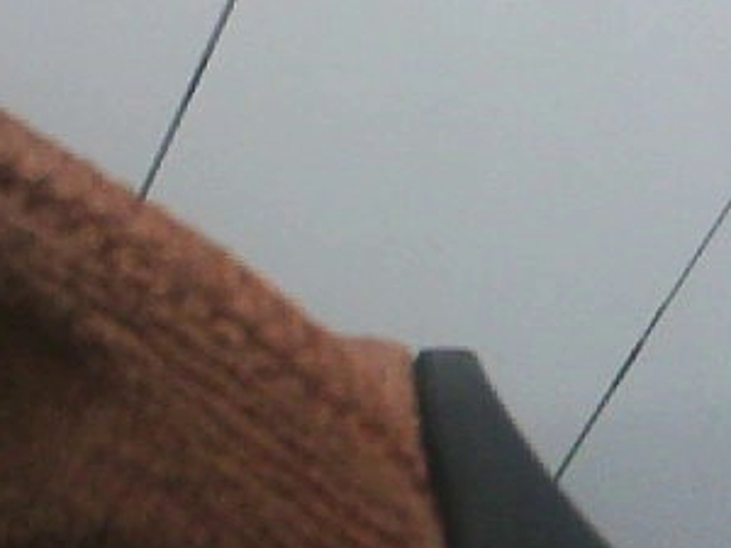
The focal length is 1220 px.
Which has the lower depth value, point (522,159) or point (42,93)?
point (522,159)
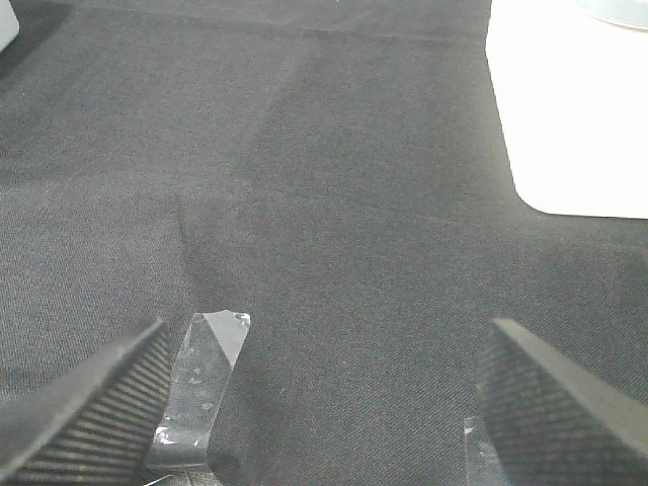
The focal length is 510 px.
Which has the lower depth value, point (597,49) or point (75,191)?
point (597,49)
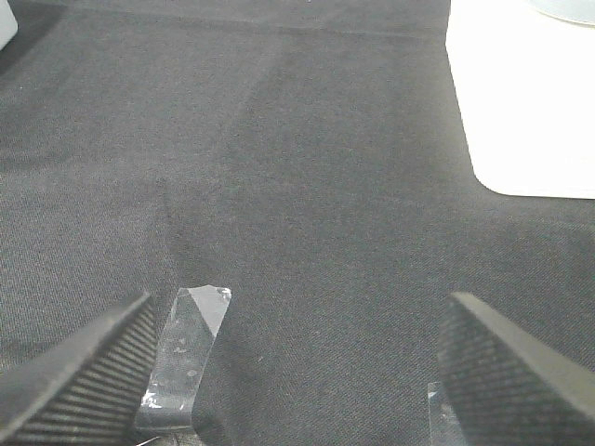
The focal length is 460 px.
Which has the lower depth value, point (282,340) or point (380,134)?
point (282,340)
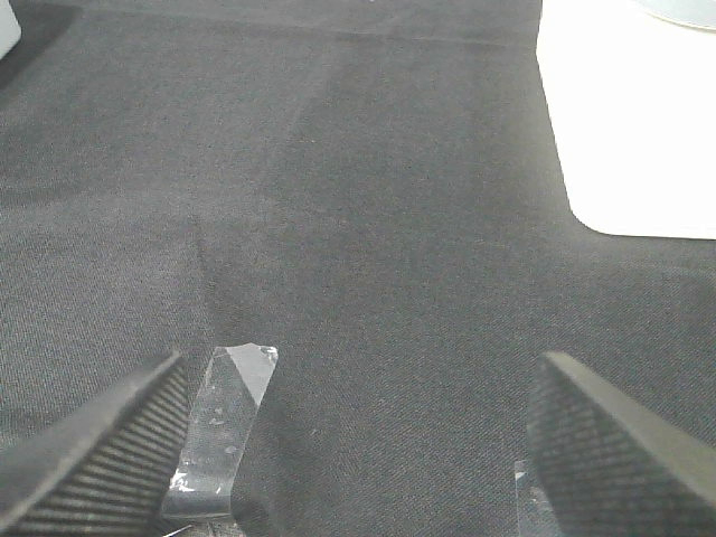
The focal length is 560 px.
Which has the lower depth value, point (165,21) or point (55,404)?
point (55,404)
